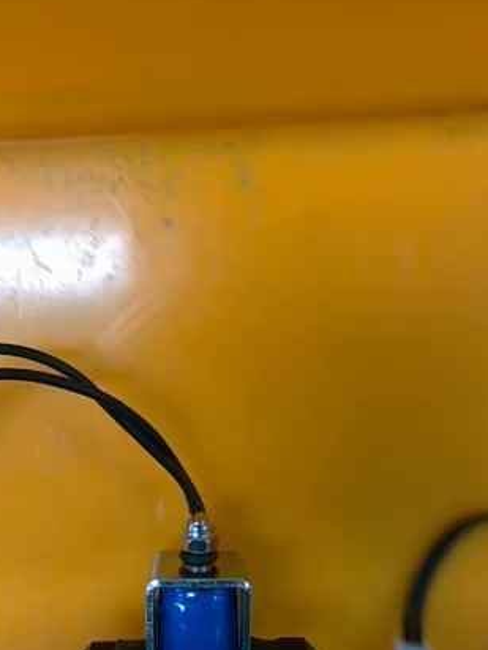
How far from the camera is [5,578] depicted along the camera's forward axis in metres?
0.11

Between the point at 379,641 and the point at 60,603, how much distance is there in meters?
0.06

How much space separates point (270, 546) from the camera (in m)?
0.11

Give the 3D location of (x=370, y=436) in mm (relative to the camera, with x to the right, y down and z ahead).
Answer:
(23, 20, 113)

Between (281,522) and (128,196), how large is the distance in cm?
6.4

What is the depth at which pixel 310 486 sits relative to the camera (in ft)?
0.37

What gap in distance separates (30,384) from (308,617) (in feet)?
0.22

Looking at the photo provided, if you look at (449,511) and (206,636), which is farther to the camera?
(449,511)

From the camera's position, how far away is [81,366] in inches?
4.26

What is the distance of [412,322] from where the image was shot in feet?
0.37

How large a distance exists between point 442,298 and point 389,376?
1.7 cm

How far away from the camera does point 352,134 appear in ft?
0.37

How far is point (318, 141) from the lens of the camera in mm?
113

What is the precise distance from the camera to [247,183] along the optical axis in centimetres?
11.1

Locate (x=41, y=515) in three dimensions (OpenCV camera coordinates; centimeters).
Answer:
(-3.6, 3.4, 10.7)

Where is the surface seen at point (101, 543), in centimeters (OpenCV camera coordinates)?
(-2.6, 4.0, 10.8)

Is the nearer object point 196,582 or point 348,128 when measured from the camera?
point 196,582

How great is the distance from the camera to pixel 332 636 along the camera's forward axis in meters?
0.11

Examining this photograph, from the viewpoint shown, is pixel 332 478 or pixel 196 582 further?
pixel 332 478

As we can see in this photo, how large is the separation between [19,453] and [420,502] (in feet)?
0.24
